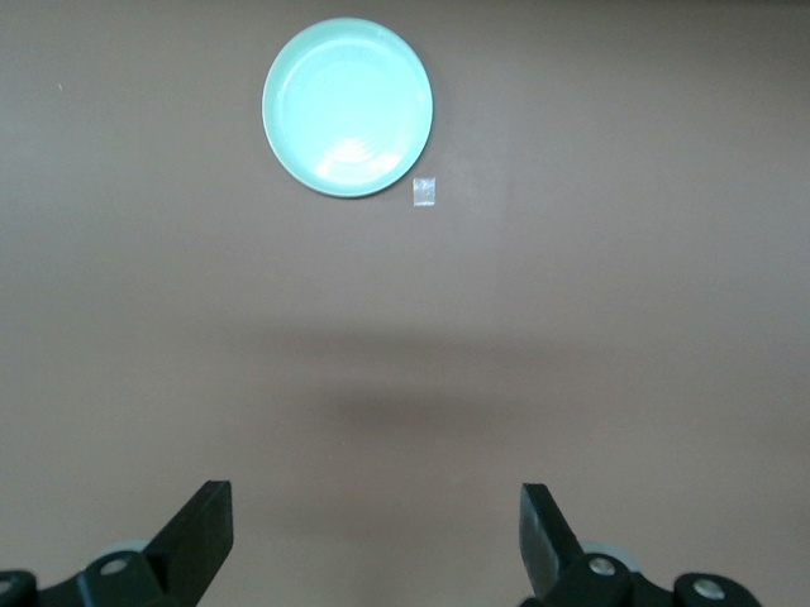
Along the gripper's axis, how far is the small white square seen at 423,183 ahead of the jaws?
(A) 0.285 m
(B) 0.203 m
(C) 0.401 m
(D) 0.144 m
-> C
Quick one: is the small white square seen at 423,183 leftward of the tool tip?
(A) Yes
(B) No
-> B
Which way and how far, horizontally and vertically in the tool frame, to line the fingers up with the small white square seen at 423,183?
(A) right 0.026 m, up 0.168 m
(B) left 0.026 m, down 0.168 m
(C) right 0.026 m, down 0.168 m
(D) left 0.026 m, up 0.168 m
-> A
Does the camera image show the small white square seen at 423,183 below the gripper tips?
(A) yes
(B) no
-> B
